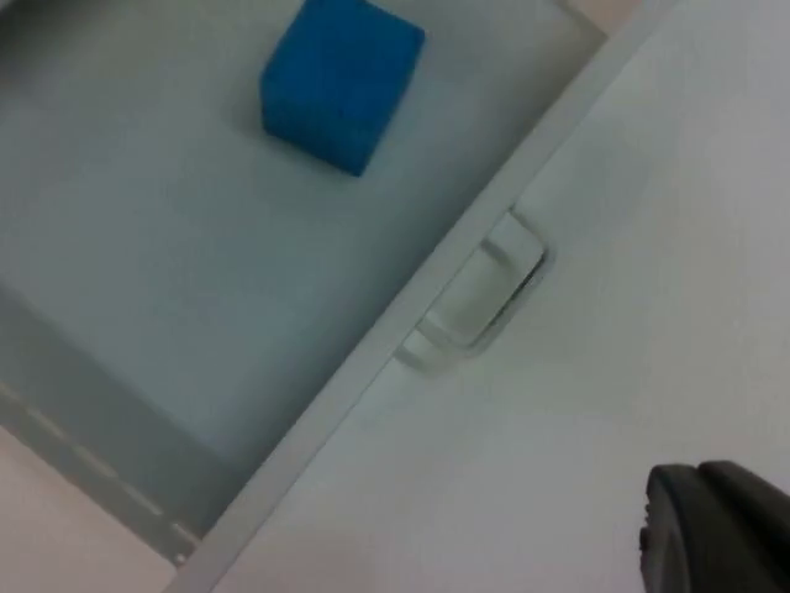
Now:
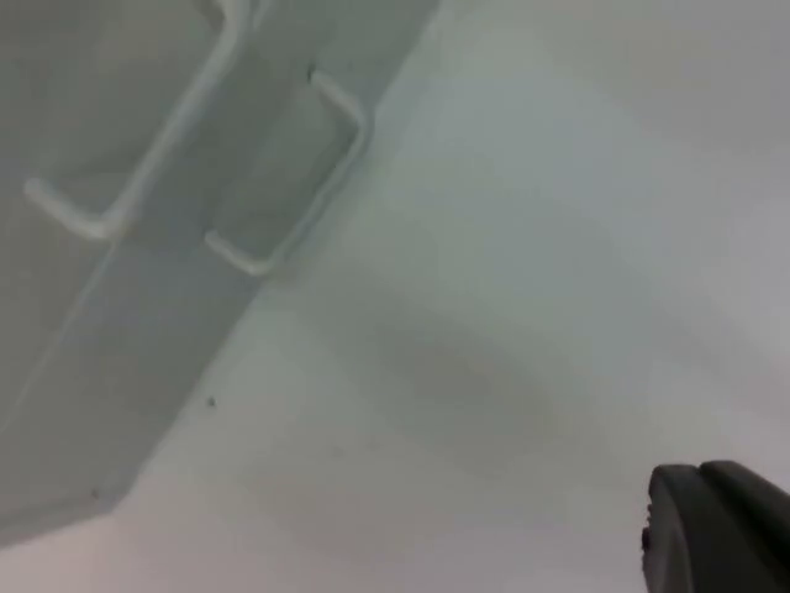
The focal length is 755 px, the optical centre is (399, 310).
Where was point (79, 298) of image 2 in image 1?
out of view
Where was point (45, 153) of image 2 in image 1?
out of view
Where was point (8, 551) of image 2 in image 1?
out of view
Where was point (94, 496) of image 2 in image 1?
out of view
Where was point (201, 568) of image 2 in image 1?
out of view
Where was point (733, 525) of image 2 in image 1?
on the gripper
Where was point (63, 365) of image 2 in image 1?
out of view
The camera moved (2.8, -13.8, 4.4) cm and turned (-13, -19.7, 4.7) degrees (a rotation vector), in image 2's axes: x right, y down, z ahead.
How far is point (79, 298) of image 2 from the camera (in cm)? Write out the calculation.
Same point in image 1: out of view, so can't triangulate
Depth by eye: about 22.5 cm
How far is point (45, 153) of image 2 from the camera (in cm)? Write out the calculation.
Same point in image 1: out of view, so can't triangulate
Depth by eye: about 18.2 cm
